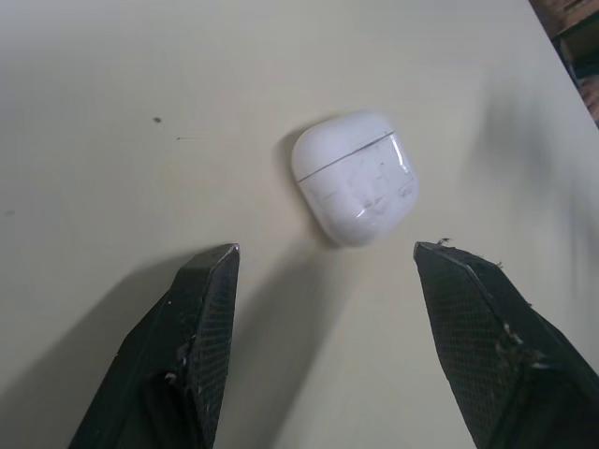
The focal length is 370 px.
Is it more than 120 millimetres from the camera to the spot at pixel (x=480, y=265)? Return a boolean.
false

Between the spot at pixel (x=149, y=220) and the spot at pixel (x=360, y=268), how much farther out is the latter?
roughly 44 millimetres

Could you tell me how far apart the spot at pixel (x=179, y=282) and the spot at pixel (x=302, y=261) really are?
roughly 50 millimetres

From the camera's point of view, is the spot at pixel (x=179, y=282) more than 41 millimetres away? Return a boolean.
true

